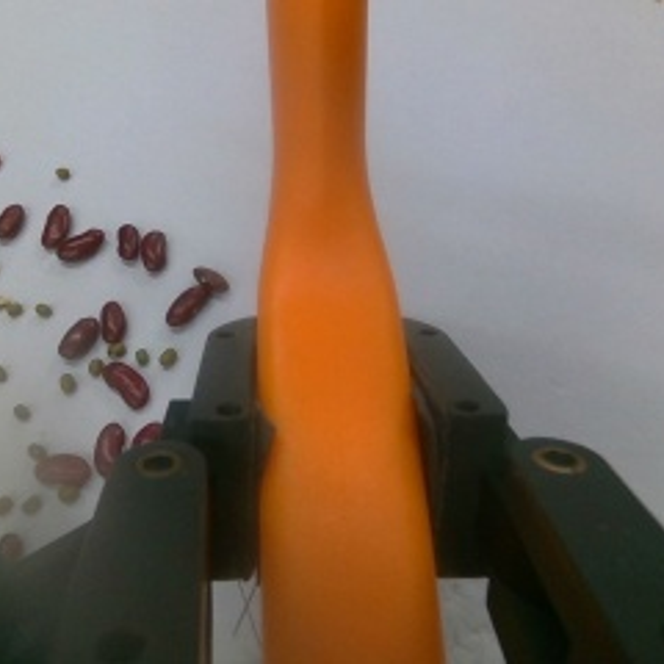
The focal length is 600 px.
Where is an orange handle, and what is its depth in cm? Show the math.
Position in the image: (327, 278)
Endpoints: (257, 338), (401, 329)
Size in the image = √((401 − 257)² + (338 − 329)²) = 144 px
Physical size ≈ 2.1 cm
Depth = focal length × physical size ÷ size in the image = 600 × 2.1 ÷ 144 = 8.8 cm
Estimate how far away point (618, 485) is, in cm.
6.4
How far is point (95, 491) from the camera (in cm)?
16.0
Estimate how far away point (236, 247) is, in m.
0.195
